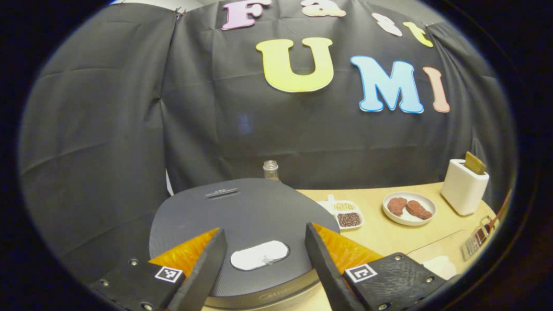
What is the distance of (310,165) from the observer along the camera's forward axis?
0.767m

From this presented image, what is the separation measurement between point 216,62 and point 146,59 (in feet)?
1.430

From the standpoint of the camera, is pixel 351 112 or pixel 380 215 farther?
pixel 351 112

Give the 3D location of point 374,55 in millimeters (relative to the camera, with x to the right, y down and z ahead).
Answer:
(459, -521, 538)

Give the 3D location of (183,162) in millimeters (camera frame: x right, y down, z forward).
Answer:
(-489, 42, 783)

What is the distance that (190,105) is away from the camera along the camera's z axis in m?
0.729

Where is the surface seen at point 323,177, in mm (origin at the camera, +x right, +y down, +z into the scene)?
(228, 119, 778)

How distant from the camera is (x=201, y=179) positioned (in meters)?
0.813

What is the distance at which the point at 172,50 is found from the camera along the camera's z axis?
0.627 m

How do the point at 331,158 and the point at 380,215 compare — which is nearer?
the point at 380,215

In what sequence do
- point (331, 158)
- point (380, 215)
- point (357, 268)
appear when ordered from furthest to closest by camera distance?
point (331, 158) > point (380, 215) > point (357, 268)

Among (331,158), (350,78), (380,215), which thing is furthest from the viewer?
(331,158)

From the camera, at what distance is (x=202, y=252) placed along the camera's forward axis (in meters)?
0.091

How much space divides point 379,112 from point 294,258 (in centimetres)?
74.4

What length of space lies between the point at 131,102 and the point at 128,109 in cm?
4.6

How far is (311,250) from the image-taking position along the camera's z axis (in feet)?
0.398

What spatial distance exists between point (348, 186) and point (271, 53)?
810mm

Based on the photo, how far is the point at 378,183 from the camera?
2.447ft

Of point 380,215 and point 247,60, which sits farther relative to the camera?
point 247,60

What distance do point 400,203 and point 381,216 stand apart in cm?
11.8

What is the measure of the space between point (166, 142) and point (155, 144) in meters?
0.077

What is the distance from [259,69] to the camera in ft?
2.122

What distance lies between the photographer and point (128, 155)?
52.0 centimetres
